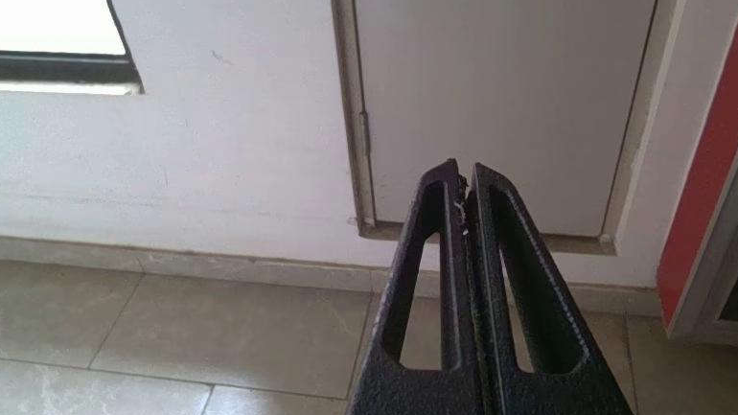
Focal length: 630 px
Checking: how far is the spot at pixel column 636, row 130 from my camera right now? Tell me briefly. Close to 114.5 centimetres.
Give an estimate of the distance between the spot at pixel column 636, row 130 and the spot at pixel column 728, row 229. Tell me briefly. Roughly 25.7 centimetres in a straight line.
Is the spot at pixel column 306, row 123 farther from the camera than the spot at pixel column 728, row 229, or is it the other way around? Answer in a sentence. It would be the spot at pixel column 306, row 123.
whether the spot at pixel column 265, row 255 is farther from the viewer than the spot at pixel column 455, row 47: yep
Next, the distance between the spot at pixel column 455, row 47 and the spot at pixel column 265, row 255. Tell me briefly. roughly 71.3 centimetres
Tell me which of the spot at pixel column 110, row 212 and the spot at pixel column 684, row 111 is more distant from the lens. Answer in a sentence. My answer is the spot at pixel column 110, row 212.
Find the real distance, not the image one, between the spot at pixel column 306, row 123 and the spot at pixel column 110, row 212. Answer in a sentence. I get 59.6 centimetres.
